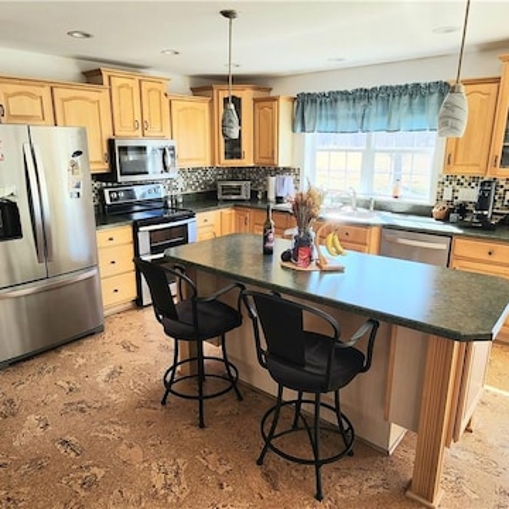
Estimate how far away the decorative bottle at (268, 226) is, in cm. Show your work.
Endpoints: (268, 203), (268, 255)
Actual size ~ 32.8 cm
Size in pixels = 255 - 203 = 52 px
Focal length ~ 410 px
Depth = focal length * actual size / size in pixels = 410 * 32.8 / 52 = 258.6 cm
